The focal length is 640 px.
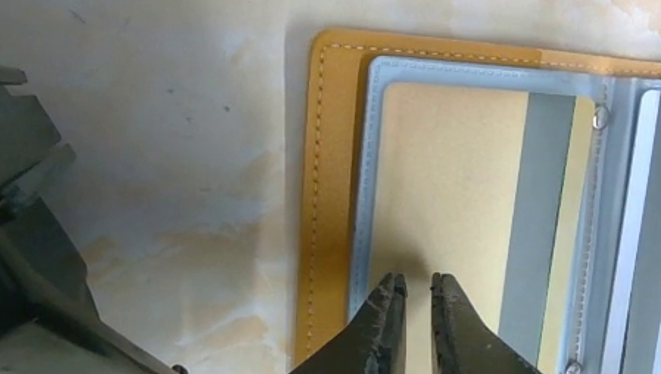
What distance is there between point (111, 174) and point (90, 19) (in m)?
0.03

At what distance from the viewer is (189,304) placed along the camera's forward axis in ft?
0.49

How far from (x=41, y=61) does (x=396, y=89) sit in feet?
0.24

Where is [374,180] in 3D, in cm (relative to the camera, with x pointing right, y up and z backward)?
(1.1, 0.2, -15.3)

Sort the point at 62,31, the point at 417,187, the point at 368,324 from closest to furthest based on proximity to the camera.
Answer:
1. the point at 368,324
2. the point at 62,31
3. the point at 417,187

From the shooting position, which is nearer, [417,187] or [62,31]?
[62,31]

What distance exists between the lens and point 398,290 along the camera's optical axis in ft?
0.47

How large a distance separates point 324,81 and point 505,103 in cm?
4.6

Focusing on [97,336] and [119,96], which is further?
[119,96]

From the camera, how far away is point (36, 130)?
113 mm

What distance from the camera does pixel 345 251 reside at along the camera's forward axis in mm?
155

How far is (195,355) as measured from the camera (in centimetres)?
15.1

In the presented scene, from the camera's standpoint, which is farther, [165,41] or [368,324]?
[165,41]

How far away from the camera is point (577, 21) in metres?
0.16

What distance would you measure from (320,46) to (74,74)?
5.1cm

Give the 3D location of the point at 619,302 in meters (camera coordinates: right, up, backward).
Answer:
(0.083, -0.033, -0.172)

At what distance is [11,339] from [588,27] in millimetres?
150

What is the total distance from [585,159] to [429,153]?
0.05m

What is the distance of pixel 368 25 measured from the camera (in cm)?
15.0

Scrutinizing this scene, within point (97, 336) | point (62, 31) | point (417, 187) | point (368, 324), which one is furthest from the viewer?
point (417, 187)

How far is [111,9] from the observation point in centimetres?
13.7

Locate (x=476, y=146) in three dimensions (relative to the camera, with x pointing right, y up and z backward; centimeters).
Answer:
(3.7, 1.0, -15.7)

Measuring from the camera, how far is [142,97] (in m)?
0.14
